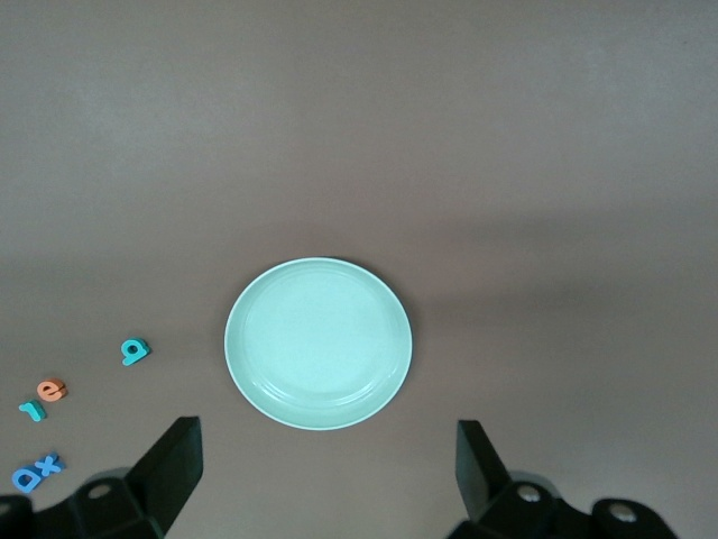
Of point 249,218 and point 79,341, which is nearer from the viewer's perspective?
point 249,218

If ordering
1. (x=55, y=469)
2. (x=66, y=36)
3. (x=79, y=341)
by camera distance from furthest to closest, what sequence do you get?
(x=55, y=469) → (x=79, y=341) → (x=66, y=36)

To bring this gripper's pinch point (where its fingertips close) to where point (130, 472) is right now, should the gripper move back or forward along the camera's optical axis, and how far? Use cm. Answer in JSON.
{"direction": "back", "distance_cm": 4.9}

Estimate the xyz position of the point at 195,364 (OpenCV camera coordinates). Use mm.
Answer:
(-189, 106, 492)

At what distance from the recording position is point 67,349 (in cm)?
48.4

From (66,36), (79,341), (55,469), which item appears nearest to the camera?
(66,36)

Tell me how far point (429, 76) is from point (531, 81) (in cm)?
10.0

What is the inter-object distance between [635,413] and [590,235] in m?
0.23

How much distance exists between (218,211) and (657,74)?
1.495 ft

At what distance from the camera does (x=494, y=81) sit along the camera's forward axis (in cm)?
41.7

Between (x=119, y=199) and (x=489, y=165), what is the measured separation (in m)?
0.38

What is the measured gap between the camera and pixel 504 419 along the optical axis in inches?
20.15

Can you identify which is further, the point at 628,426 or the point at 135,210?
the point at 628,426

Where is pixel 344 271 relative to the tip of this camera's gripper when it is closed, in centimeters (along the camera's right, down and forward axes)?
(-0.7, -6.0, 28.9)

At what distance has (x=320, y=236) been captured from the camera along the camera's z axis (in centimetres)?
45.5

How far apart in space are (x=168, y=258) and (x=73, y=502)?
1.274 ft

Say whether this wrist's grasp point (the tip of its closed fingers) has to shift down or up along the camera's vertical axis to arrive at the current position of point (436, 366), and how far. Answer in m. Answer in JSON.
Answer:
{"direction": "down", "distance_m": 0.049}

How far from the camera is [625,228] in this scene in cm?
45.6

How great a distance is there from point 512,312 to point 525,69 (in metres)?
0.25

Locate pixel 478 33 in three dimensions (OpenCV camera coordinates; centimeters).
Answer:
(11.0, -22.5, 40.7)

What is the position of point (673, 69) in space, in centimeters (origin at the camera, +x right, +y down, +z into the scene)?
(30.2, -19.6, 41.7)

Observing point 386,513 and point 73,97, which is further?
point 386,513

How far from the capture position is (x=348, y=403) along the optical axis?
0.49m

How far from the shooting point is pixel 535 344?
48.8 centimetres

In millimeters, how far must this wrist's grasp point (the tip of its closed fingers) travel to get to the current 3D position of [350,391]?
338

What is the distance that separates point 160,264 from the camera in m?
0.46

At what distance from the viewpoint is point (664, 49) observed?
1.352 feet
